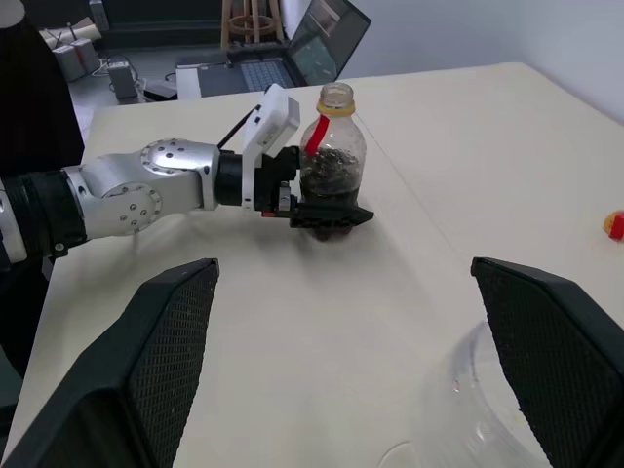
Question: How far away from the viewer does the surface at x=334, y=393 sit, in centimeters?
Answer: ~28.9 cm

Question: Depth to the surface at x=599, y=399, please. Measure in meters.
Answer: ~0.060 m

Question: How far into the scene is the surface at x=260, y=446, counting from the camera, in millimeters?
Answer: ~263 mm

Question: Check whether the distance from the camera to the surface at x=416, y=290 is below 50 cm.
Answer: yes

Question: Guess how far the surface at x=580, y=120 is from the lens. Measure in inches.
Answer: ~23.9 in

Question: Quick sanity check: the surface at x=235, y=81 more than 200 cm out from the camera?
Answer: no

